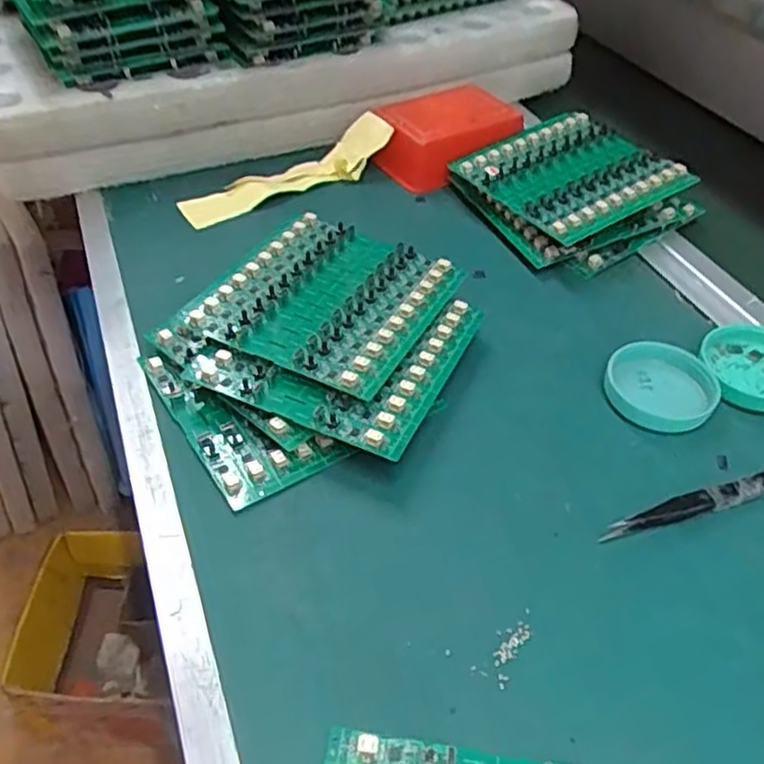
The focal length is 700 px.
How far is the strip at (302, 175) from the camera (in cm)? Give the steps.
Edges: (192, 227), (393, 129)
Actual span ≈ 18.7 cm
Span in pixels = sqrt((393 - 192)^2 + (227 - 129)^2) = 224 px
Depth = focal length * actual span / span in pixels = 700 * 18.7 / 224 = 58.4 cm
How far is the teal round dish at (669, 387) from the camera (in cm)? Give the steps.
Edges: (603, 388), (720, 388)
Actual span ≈ 7.1 cm
Span in pixels = 720 - 603 = 117 px
Depth = focal length * actual span / span in pixels = 700 * 7.1 / 117 = 42.5 cm
